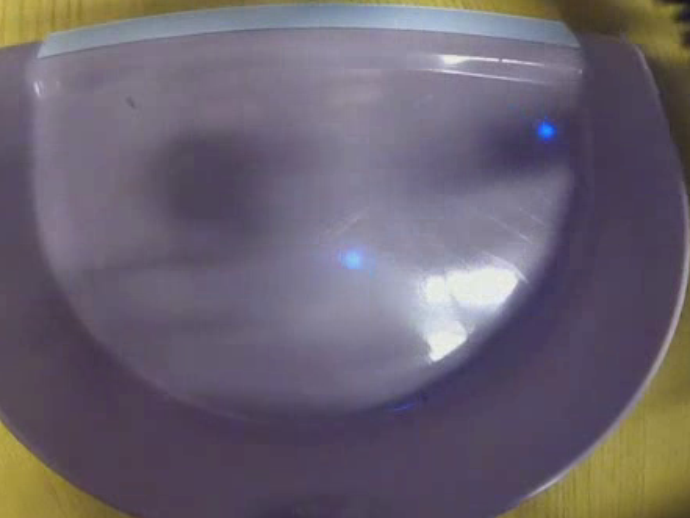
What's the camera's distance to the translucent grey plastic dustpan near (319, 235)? 0.14 metres
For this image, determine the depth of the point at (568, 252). 0.14 metres
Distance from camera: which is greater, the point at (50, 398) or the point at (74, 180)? the point at (74, 180)
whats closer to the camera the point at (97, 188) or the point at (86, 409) the point at (86, 409)
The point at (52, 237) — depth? 0.13 metres
